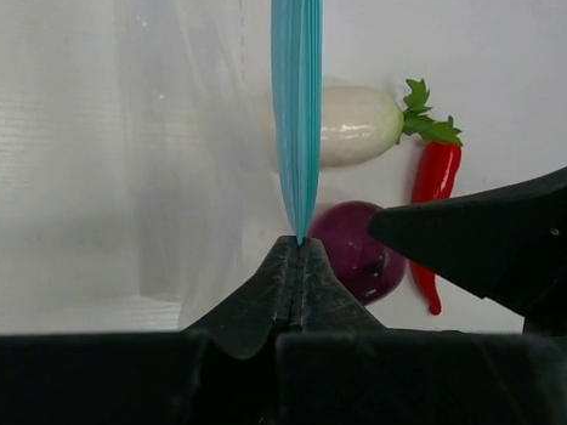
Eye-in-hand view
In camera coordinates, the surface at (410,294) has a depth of 16.5 in.
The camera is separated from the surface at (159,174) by 12.4 in.
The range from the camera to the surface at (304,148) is 5.2 in.
